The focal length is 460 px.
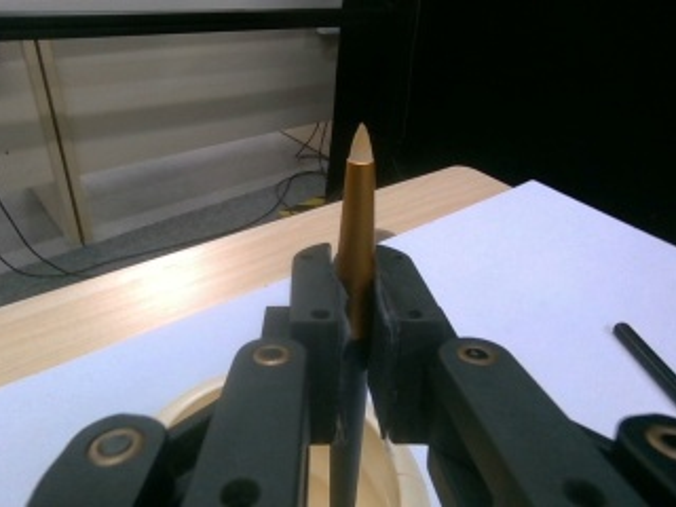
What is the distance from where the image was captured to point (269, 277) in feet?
1.30

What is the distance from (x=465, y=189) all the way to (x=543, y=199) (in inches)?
3.59

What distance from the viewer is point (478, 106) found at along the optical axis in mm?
1260

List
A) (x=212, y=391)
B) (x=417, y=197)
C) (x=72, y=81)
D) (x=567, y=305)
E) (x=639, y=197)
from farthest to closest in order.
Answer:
(x=72, y=81) → (x=639, y=197) → (x=417, y=197) → (x=567, y=305) → (x=212, y=391)

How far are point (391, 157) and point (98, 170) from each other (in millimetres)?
927

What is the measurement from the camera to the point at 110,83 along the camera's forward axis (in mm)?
1217

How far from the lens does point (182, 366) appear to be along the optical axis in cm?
28.3

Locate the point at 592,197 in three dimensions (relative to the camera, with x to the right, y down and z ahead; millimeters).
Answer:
(580, -129, 1091)

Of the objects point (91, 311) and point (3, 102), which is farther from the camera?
point (3, 102)

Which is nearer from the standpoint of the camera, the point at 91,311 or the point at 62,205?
the point at 91,311

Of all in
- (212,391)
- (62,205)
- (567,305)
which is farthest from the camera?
(62,205)

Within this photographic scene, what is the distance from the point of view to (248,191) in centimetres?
188.8

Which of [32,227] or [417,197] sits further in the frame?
[32,227]

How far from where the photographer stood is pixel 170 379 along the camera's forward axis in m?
0.27

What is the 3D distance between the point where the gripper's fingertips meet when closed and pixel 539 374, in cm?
26.3

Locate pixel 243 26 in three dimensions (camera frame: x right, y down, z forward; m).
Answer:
(-0.209, -0.503, 0.998)

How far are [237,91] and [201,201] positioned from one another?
0.46m

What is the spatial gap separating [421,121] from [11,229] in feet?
4.12

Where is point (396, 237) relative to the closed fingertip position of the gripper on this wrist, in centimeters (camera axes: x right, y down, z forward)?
(5.3, -2.3, 33.1)

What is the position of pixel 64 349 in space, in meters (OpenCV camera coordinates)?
(-0.189, 0.066, 0.302)

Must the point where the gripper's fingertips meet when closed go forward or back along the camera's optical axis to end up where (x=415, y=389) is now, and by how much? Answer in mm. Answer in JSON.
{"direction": "back", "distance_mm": 34}

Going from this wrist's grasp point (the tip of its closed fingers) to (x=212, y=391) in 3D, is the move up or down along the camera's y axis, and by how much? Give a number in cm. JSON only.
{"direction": "down", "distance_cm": 4.1}

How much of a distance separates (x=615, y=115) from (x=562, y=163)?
0.15m

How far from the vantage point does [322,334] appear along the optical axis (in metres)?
0.08

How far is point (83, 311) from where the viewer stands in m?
0.34

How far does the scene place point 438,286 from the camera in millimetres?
390

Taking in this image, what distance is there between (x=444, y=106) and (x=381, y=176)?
0.33m
